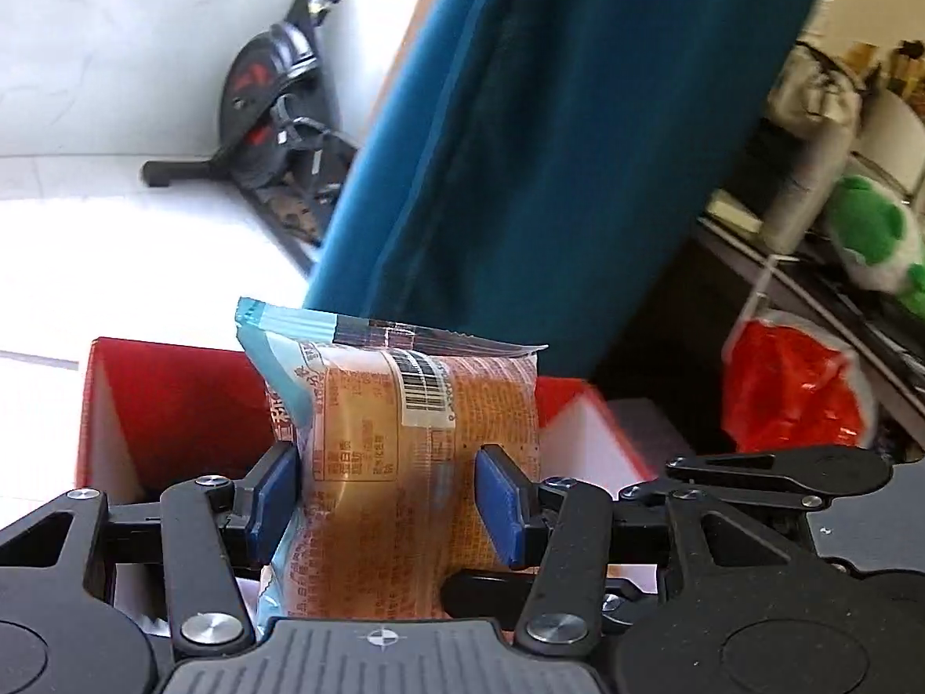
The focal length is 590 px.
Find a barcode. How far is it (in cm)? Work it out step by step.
Position in the image: (423, 380)
Endpoints: (413, 350), (430, 427)
Span in the image = sqrt((430 - 413)^2 + (427 - 350)^2) = 79 px
Physical span ≈ 2.2 cm
Depth = focal length * physical span / span in the image = 590 * 2.2 / 79 = 16.4 cm
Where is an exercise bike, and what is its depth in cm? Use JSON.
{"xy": [258, 139], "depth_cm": 157.4}
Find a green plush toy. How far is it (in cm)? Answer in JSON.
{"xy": [880, 245], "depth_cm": 43.4}
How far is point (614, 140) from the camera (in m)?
0.414
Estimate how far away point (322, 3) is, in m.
1.389
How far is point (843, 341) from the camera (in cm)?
41.7
